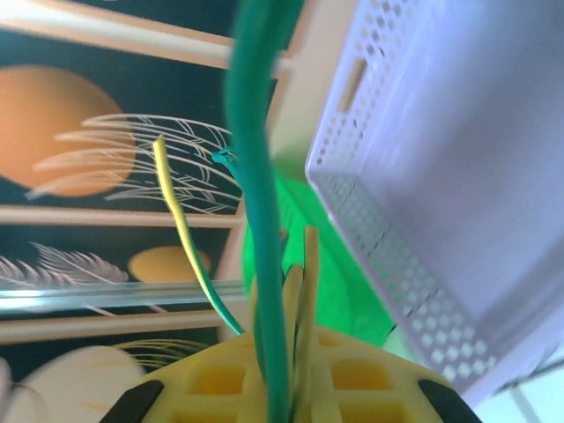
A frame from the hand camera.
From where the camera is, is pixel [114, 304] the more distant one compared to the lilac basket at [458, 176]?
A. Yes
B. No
A
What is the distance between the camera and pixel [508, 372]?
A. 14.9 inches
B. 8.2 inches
B
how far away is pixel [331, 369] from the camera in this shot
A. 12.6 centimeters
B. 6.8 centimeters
B
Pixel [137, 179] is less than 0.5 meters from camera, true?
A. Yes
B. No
B
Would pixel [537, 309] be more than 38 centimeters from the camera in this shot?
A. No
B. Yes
A
